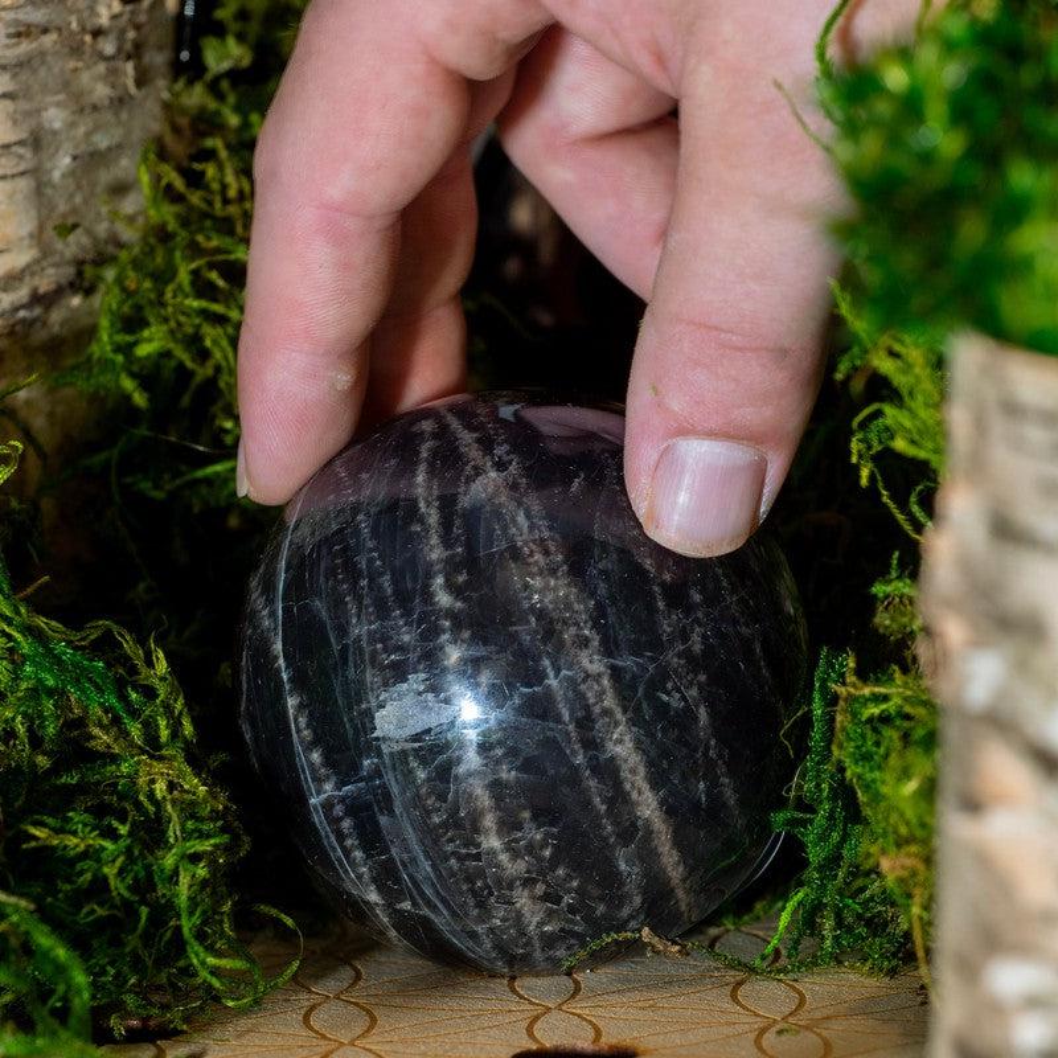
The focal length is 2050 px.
1 inch of clearance, enough for the polished black sphere near (516, 688)? Reply YES or NO.
NO.
what depth is the polished black sphere near (516, 688) at
(Unit: inches)
About 10.1 inches from the camera.
